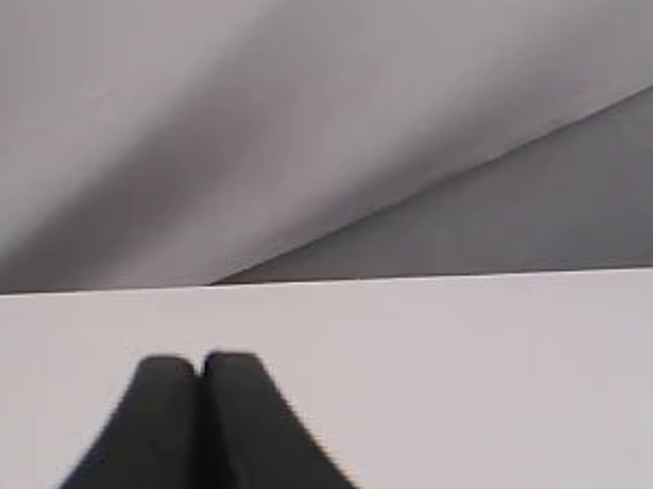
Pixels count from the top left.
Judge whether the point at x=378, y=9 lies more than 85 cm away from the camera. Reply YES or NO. NO.
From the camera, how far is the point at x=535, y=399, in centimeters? 44.9 cm or so.
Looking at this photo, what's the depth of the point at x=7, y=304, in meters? Maybe 0.554 m.
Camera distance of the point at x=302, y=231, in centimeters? That's 74.2 cm.
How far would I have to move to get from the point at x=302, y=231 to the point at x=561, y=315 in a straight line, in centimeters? ~26.6 cm
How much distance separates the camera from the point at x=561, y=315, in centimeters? About 51.0 cm.
